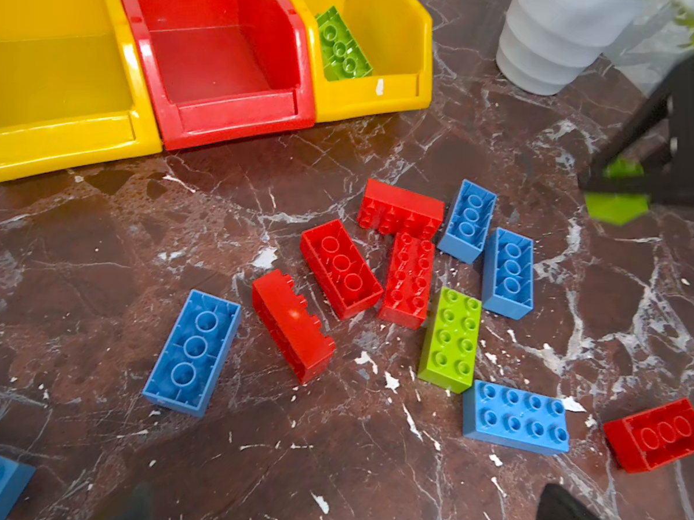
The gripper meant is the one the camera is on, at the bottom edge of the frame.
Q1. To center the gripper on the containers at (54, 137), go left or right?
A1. For alignment with the containers at (54, 137), the direction of travel is left.

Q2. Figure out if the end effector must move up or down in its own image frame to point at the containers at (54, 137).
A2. To point straight at the containers at (54, 137), the robot's hand shifts in its camera picture up.

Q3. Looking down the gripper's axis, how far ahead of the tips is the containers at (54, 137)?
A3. Moving straight along its axis, the tool tip reaches the level of the containers at (54, 137) after 205 millimetres.

